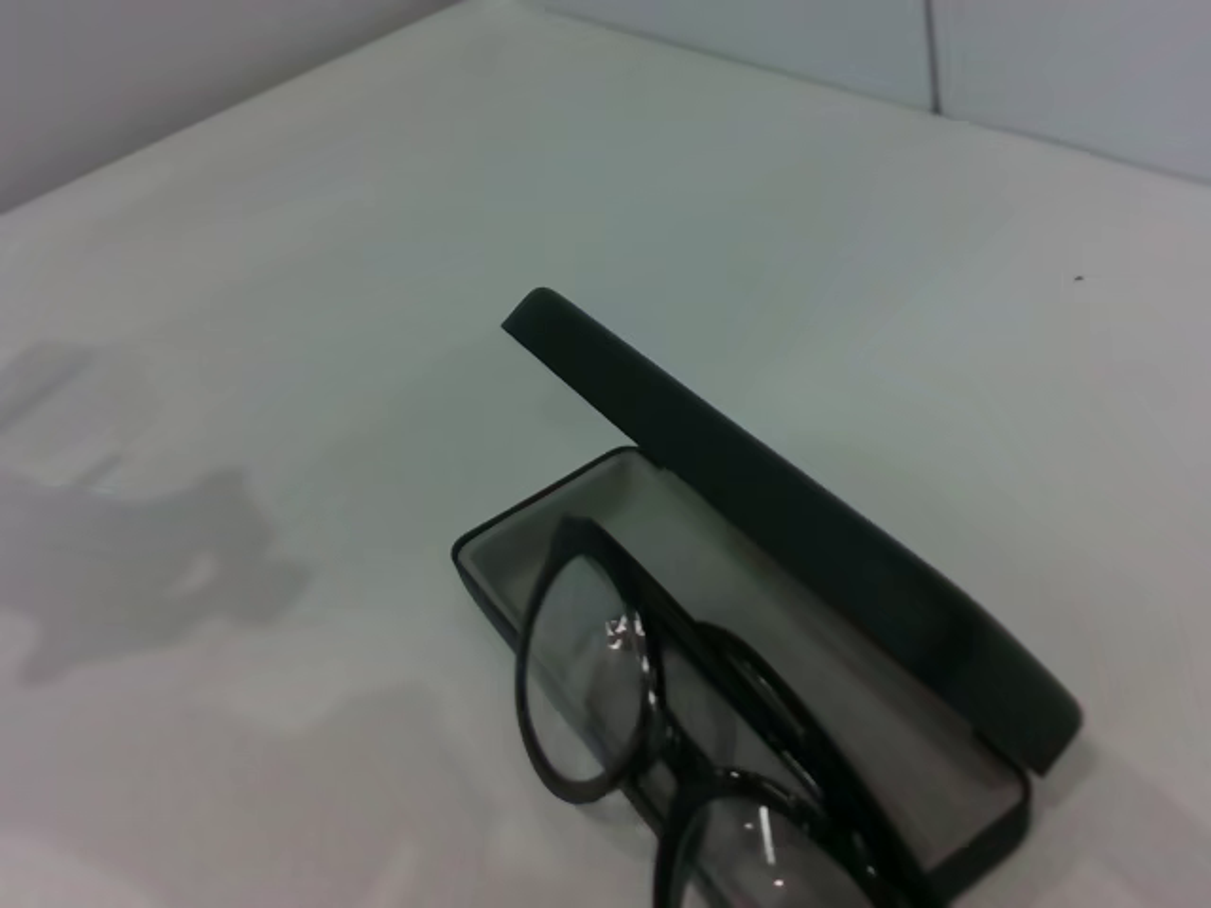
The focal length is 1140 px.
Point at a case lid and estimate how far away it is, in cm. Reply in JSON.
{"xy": [549, 326], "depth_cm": 29.6}
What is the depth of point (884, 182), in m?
0.48
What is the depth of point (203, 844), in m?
0.30
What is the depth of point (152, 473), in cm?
43.5
